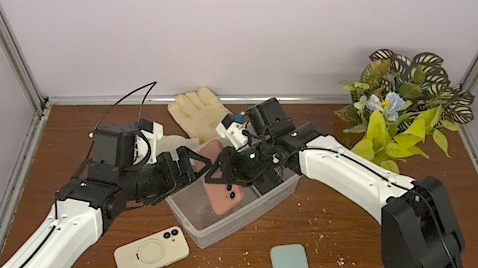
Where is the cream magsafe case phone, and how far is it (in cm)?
(142, 257), 93.2 cm
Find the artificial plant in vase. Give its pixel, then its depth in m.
(399, 106), 0.843 m
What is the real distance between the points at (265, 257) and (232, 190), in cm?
18.2
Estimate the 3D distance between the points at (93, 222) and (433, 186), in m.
0.448
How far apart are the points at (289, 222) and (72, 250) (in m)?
0.561
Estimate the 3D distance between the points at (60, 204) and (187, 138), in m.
0.571
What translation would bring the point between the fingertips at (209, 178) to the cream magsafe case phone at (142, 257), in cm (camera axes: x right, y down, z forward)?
-14.3, 16.9, 0.6
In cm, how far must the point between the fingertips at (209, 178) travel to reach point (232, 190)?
7.8
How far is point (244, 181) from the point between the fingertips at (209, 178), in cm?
9.5
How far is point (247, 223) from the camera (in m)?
0.986
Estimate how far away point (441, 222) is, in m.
0.570
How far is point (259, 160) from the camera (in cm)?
82.3
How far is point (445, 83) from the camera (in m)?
0.909
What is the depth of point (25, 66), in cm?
116.8
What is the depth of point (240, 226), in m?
0.977
